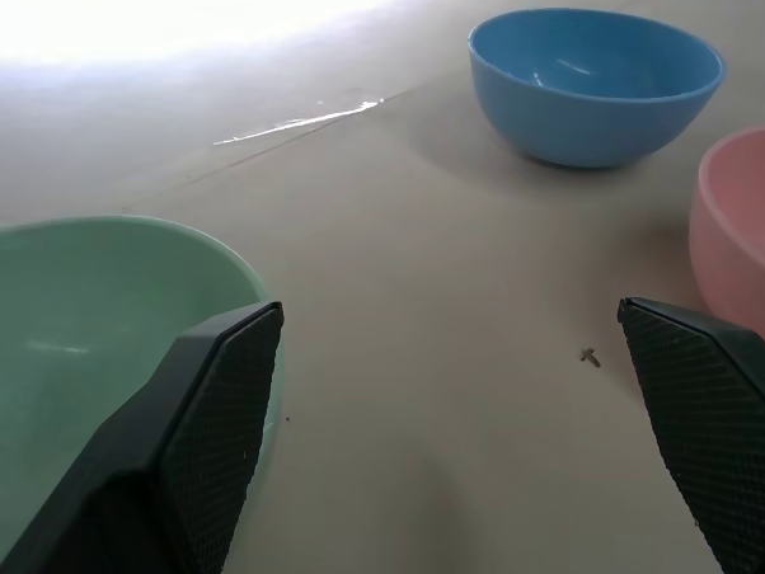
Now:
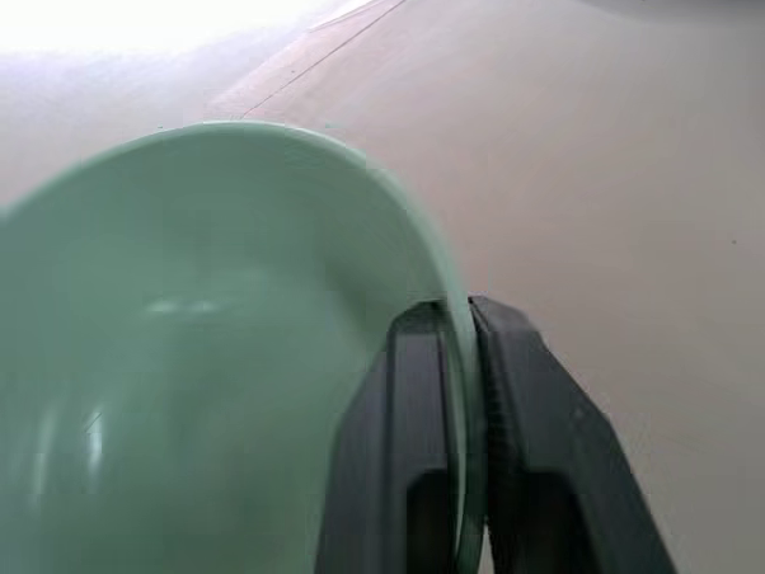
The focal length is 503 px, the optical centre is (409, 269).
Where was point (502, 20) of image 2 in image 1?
[368, 165]
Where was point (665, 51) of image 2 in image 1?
[479, 208]
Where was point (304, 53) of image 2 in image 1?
[202, 163]
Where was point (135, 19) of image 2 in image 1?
[56, 106]
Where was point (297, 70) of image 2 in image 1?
[193, 176]
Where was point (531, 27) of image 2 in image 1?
[388, 174]
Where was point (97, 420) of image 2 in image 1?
out of view
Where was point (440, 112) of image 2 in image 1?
[302, 228]
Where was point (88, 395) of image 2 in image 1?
out of view
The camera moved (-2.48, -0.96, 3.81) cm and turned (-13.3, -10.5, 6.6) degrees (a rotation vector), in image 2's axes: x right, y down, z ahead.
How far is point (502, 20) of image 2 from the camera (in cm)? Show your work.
In image 1: (368, 165)
Lens distortion: small
Without the rotation = (368, 165) rotated by (13.3, 10.5, -6.6) degrees = (441, 35)
Parallax in x = 441 - 502 = -61 px
Pixels from centre = 441 - 409 = 32 px
Depth = (focal length * move right - pixels from centre * move ahead) / parallax = (503 * (-2.48) - 32 * 3.81) / (-61) = (-1247.44 - 121.92) / (-61) = -1369.36 / (-61) = 22.4 cm
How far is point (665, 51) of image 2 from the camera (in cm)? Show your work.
In image 1: (479, 208)
Lens distortion: small
Without the rotation = (479, 208) rotated by (13.3, 10.5, -6.6) degrees = (569, 64)
Parallax in x = 569 - 665 = -96 px
Pixels from centre = 569 - 409 = 160 px
Depth = (focal length * move right - pixels from centre * move ahead) / parallax = (503 * (-2.48) - 160 * 3.81) / (-96) = (-1247.44 - 609.6) / (-96) = -1857.04 / (-96) = 19.3 cm
